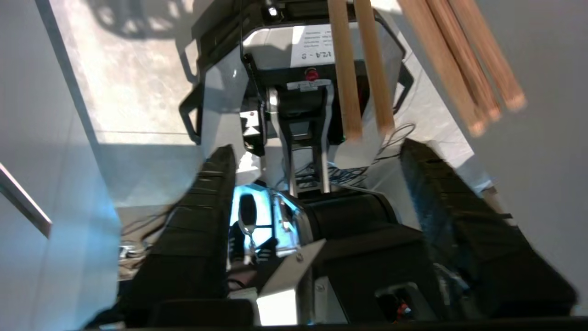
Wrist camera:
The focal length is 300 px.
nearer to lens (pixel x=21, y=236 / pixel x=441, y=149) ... Pixel x=21, y=236
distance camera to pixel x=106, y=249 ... 110.4cm
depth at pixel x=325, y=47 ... 57.6cm
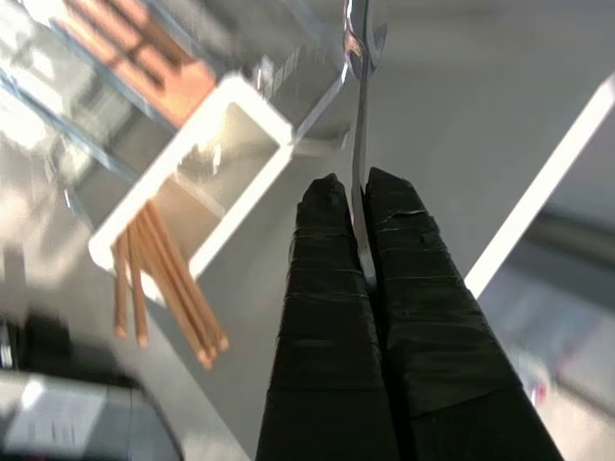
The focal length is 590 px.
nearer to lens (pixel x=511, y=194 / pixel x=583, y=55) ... Pixel x=511, y=194
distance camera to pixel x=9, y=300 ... 89.3cm
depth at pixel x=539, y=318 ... 85.4cm
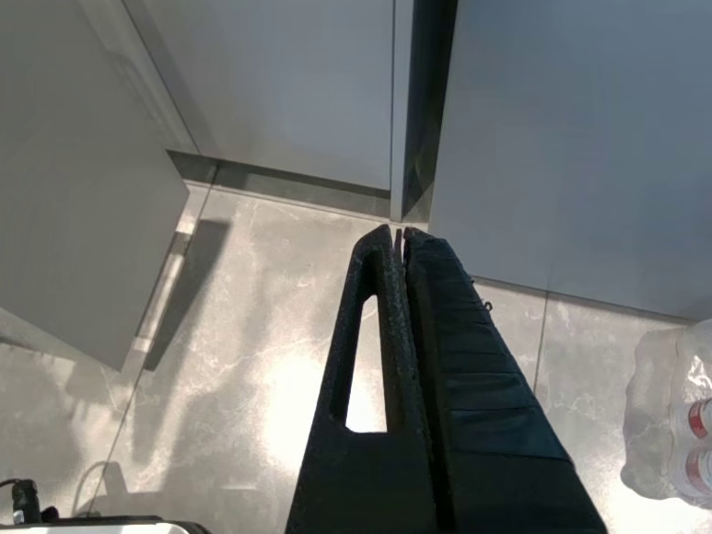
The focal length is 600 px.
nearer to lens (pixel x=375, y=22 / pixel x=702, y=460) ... Pixel x=375, y=22
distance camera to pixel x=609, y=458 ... 78.9cm
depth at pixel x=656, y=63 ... 44.4cm
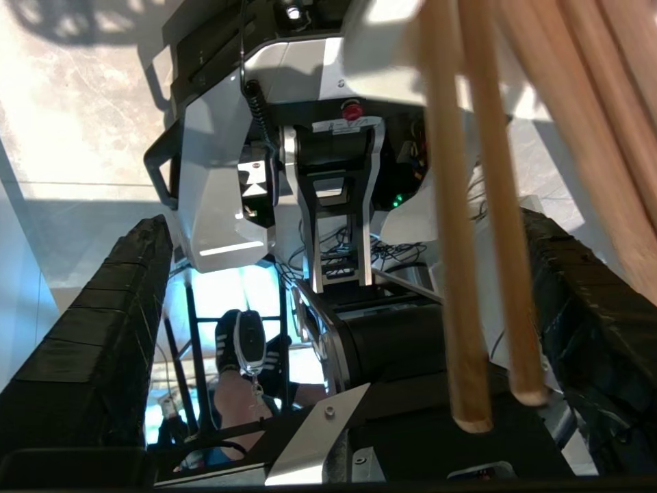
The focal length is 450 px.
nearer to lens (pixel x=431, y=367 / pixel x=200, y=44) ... Pixel x=431, y=367
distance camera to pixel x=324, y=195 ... 80.4cm
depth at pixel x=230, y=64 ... 51.1cm
